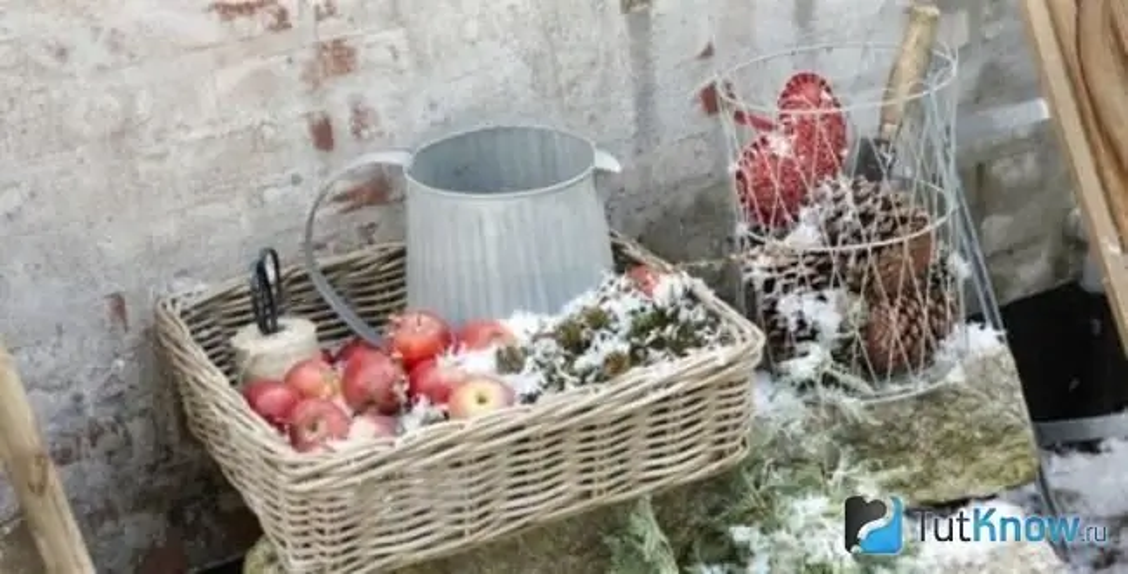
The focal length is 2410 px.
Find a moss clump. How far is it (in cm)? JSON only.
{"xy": [615, 333], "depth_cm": 232.2}
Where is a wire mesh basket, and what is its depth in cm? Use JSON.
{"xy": [849, 210], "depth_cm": 251.8}
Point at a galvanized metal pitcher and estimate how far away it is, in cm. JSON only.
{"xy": [493, 224], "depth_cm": 236.2}
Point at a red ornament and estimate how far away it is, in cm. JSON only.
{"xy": [792, 151], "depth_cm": 253.3}
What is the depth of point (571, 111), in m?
2.65
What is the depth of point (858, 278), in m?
2.53
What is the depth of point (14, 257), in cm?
236.4
